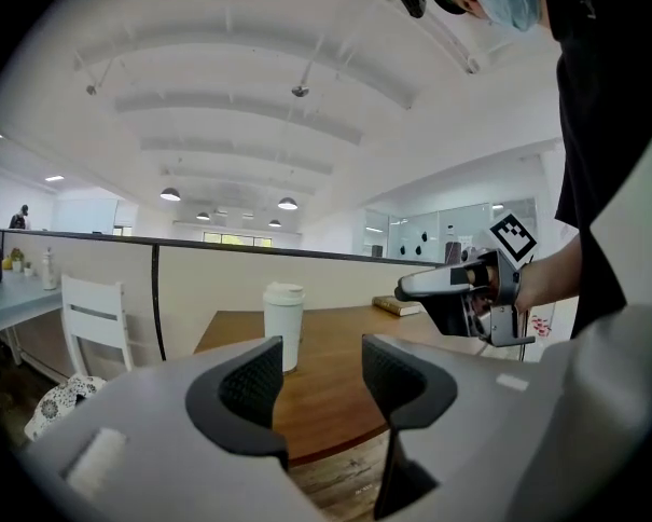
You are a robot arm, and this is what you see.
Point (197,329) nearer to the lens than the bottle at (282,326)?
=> No.
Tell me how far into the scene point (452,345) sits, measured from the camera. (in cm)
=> It's about 42.6 cm away.
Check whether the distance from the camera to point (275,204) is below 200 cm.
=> No.
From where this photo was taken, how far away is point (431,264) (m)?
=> I'd say 1.218 m.
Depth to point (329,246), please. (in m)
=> Somewhere near 4.935 m.
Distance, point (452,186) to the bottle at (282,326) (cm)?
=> It comes to 326.6 cm.
